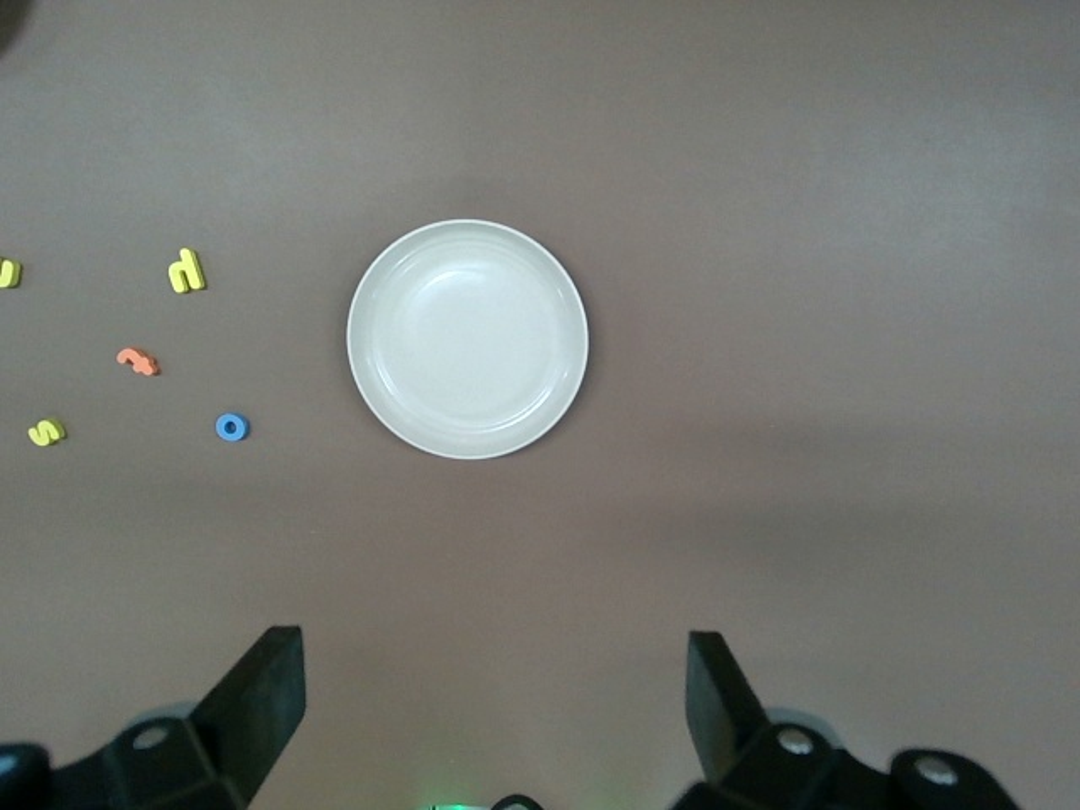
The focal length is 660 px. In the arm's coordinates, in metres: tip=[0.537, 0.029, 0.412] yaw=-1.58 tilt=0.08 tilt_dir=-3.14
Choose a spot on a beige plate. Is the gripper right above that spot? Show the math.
Beige plate: at (466, 341)
Where the gripper would land: (526, 386)
Offset right in the image ≈ -0.050 m
Offset up in the image ≈ 0.039 m
Image right, in the arm's axes = (cos(yaw), sin(yaw)) = (cos(-1.58), sin(-1.58)) = (-0.009, -1.000)
Image up, in the arm's axes = (-sin(yaw), cos(yaw)) = (1.000, -0.009)
Move = offset right × image right + offset up × image up = -0.050 × (-0.009, -1.000) + 0.039 × (1.000, -0.009) = (0.039, 0.050) m
Target = tip + move = (0.537, 0.029) + (0.039, 0.050) = (0.576, 0.079) m
Distance to move = √(0.039² + 0.050²) = 0.063 m
Lined up (within 0.02 m)? 0.063 ≥ 0.02, so no
